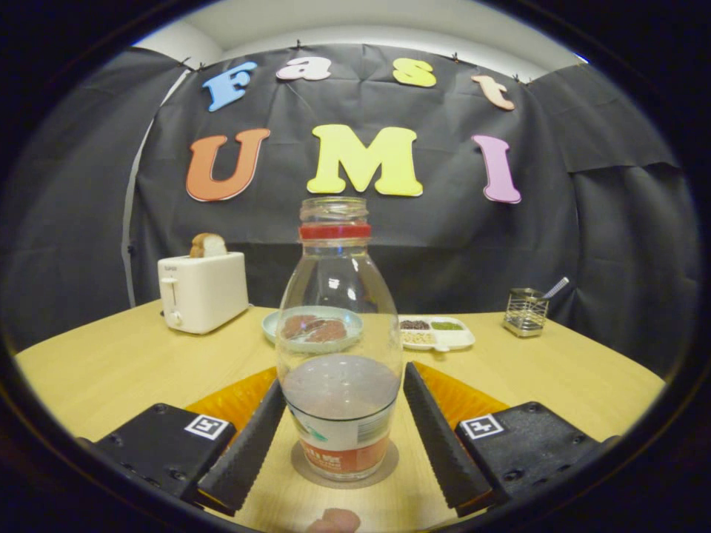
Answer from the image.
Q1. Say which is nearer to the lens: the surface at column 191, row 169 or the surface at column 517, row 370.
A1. The surface at column 517, row 370 is closest.

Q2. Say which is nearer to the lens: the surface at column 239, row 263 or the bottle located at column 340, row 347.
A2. The bottle located at column 340, row 347 is closest.

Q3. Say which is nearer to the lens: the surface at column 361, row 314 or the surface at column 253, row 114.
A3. The surface at column 361, row 314 is closest.

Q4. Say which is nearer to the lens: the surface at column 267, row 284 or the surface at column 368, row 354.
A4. The surface at column 368, row 354 is closest.

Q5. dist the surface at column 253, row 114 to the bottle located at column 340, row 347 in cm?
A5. Just about 94.0 centimeters.

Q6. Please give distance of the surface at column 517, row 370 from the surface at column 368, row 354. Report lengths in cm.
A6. approx 33.7 centimeters

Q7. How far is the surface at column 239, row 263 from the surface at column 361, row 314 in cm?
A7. Somewhere around 51.2 centimeters.

